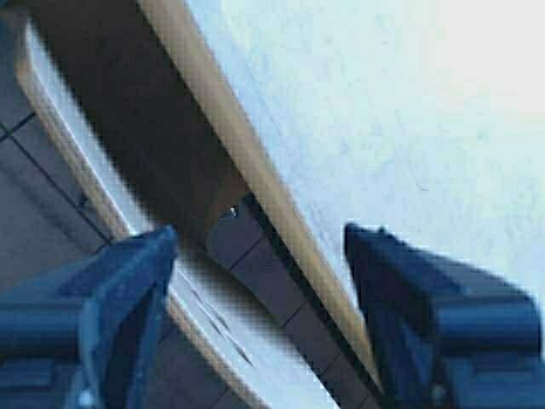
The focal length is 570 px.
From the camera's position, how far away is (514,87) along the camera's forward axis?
42.7 centimetres

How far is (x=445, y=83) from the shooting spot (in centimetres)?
38.5

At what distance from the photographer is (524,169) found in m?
0.48

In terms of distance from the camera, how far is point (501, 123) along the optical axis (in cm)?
43.5
